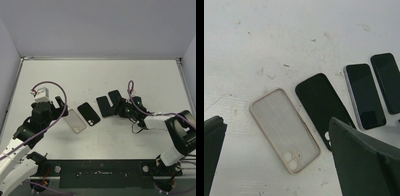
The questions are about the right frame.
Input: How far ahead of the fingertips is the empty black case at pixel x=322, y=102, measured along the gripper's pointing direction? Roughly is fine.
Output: 14 centimeters
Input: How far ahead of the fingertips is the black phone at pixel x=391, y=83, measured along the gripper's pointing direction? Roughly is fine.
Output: 22 centimeters
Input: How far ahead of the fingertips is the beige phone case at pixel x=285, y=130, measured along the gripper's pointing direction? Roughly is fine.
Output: 8 centimeters
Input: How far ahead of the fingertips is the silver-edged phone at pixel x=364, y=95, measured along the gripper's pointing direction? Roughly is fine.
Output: 17 centimeters
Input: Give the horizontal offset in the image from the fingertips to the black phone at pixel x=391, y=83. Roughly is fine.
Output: Right by 26 centimeters
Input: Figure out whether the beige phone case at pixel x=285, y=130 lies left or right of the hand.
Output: Right
